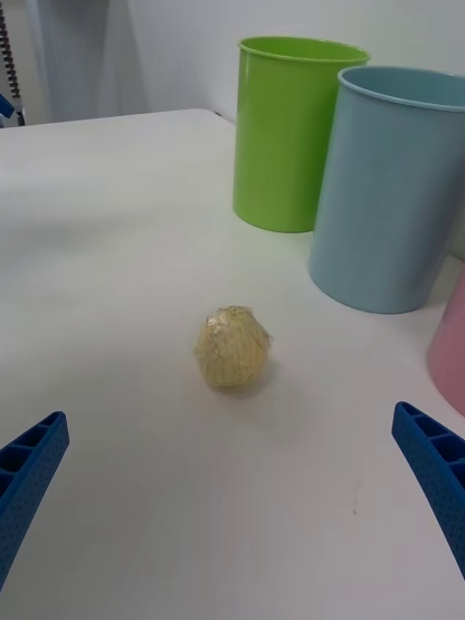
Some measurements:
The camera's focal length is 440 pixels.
front-most of the trash @ [234, 347], the green bin @ [288, 134] = The trash
the green bin @ [288, 134] / the spot at [416, 268] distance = 22.0cm
the spot at [432, 202] z-depth = 38.8cm
the blue bin @ [404, 189] z distance from camera = 38.2cm
the blue bin @ [404, 189] ↔ the trash @ [234, 347] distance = 20.5cm
the spot at [430, 240] → the spot at [249, 517] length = 30.1cm
camera range to the spot at [181, 299] = 47.3cm
